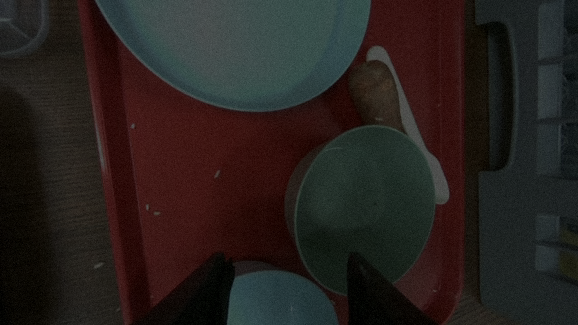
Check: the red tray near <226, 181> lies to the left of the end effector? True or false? true
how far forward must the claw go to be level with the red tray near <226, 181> roughly 11 cm
